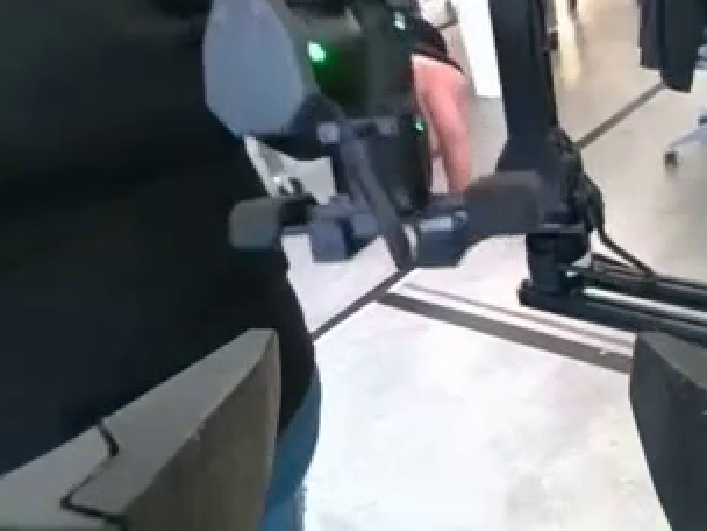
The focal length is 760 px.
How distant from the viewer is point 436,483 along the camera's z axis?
1782 mm

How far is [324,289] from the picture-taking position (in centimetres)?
283.3

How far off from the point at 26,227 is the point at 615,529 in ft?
4.586

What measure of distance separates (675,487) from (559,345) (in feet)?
6.928

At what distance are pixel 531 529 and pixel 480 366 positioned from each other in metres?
0.612

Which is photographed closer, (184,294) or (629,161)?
(184,294)

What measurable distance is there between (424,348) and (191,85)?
185.6 centimetres

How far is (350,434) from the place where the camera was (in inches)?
79.84

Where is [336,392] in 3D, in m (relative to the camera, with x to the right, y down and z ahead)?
(-0.047, 0.367, 2.220)

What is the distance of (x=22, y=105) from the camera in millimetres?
452

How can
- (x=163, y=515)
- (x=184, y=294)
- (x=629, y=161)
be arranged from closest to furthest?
(x=163, y=515), (x=184, y=294), (x=629, y=161)

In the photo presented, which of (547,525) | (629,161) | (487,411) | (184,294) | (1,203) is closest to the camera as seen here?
(1,203)

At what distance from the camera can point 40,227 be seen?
47.1 centimetres

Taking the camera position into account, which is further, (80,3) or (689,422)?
(80,3)

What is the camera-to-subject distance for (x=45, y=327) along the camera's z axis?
1.571 feet

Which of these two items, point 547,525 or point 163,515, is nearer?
point 163,515

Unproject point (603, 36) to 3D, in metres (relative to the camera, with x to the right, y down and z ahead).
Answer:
(1.660, -1.518, 4.867)

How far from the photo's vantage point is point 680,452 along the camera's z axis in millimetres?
90

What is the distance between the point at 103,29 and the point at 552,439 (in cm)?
158.3

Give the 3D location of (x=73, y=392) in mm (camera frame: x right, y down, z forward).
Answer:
(-177, 80, 493)

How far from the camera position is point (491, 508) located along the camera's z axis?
65.44 inches

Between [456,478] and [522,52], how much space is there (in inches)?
52.22

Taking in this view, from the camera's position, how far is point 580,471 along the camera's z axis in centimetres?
168.6
